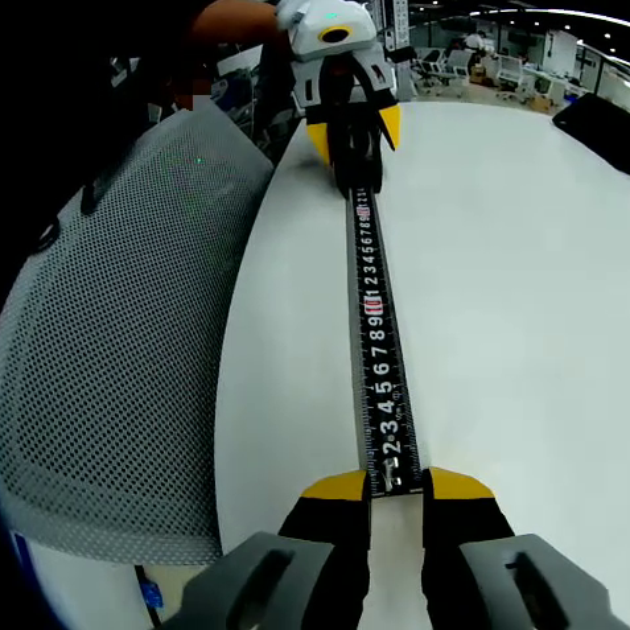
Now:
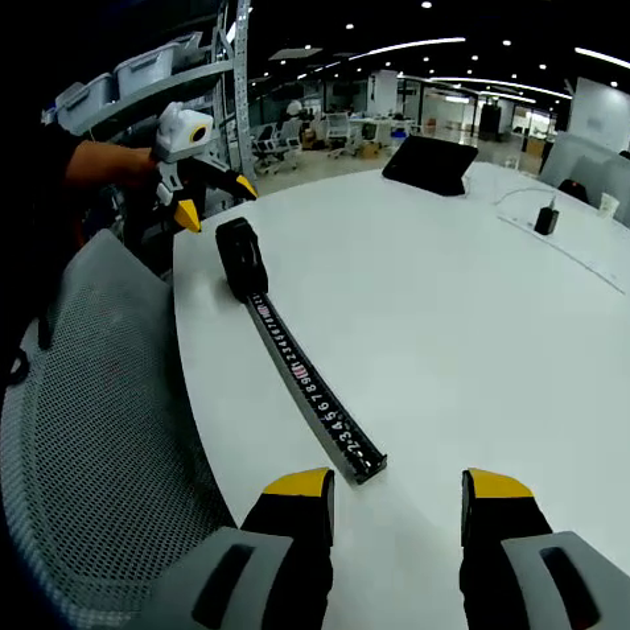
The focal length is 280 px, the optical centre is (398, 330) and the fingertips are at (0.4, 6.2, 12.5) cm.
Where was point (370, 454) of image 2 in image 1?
[407, 469]
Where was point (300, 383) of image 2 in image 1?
[365, 321]
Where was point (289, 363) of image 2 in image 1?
[365, 289]
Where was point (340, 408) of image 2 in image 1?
[401, 382]
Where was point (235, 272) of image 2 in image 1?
[343, 162]
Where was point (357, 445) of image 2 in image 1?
[397, 448]
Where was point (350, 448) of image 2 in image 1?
[387, 448]
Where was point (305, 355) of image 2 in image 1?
[389, 286]
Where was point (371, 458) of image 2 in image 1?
[406, 475]
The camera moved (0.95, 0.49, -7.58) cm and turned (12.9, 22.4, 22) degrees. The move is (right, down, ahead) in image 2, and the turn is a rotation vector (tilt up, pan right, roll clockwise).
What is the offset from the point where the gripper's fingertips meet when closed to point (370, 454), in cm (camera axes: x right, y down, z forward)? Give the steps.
Match in image 1: (407, 469)
Lens distortion: significant, but it mostly cancels in the depth
Corrected for the turn = (407, 469) rotated by (-12.9, -22.4, -22) degrees = (365, 570)
Shift in y = 570 − 454 = 116 px
Pixels from centre = 570 − 330 = 240 px
Depth = (focal length × move down − pixels from centre × move ahead) / shift = (280 × 0.49 − 240 × (-7.58)) / 116 = (137.2 − (-1819.2)) / 116 = 1956.4 / 116 = 16.9 cm
Right of the camera ≈ -1.8 cm
Down from the camera ≈ 8.1 cm
From the fingertips = (right, down, depth) − fingertips = (-1.8, 8.1, 16.9) − (0.4, 6.2, 12.5) = (-2.2, 1.9, 4.4) cm
Between the fingers? no
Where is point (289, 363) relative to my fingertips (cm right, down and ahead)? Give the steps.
Match in image 1: (365, 289)
Lens distortion: too large to triangulate
Estimated depth ≈ 22.1 cm
Right of the camera ≈ -9.0 cm
Down from the camera ≈ 2.8 cm
From the fingertips = (right, down, depth) − fingertips = (-9.0, 2.8, 22.1) − (0.4, 6.2, 12.5) = (-9.4, -3.4, 9.6) cm
Between the fingers? no
